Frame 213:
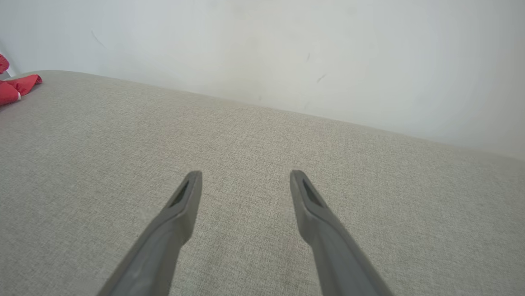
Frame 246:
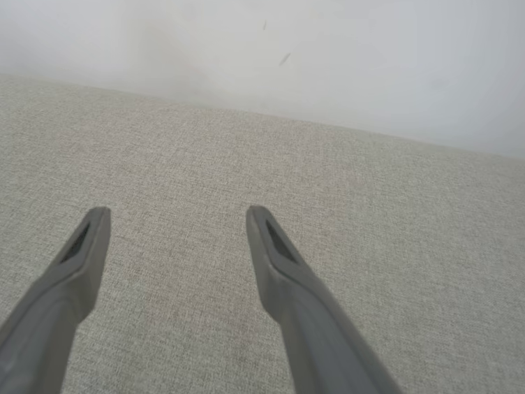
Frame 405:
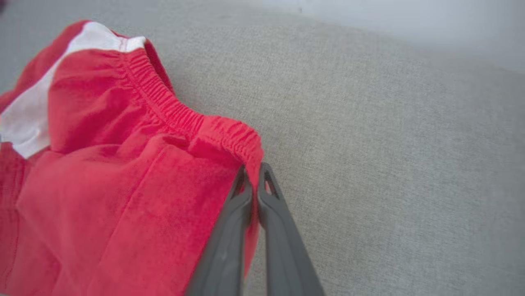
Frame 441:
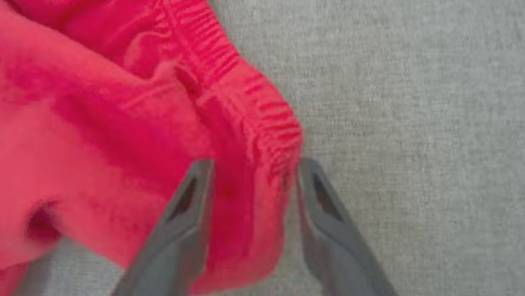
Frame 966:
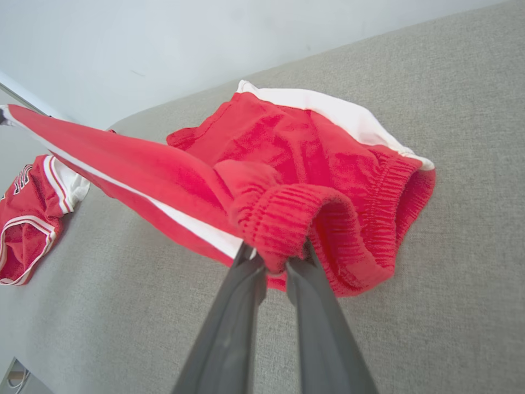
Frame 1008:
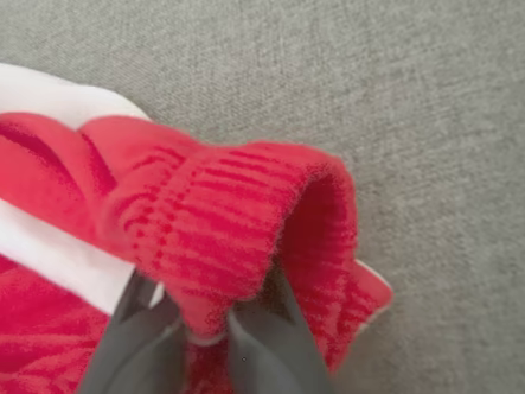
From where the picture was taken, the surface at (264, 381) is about 69 mm away.
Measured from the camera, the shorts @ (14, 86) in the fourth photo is 133 mm away.
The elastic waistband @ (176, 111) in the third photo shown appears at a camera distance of 138 mm.
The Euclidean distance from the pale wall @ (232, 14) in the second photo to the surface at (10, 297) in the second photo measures 382 mm.
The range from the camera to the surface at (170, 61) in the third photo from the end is 133 mm.
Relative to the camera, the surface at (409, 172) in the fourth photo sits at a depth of 123 mm.
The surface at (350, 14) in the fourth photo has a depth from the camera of 138 mm.
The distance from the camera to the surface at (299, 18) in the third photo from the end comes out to 142 mm.
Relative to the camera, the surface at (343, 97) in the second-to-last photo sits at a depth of 259 mm.
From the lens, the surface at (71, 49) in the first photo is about 571 mm away.
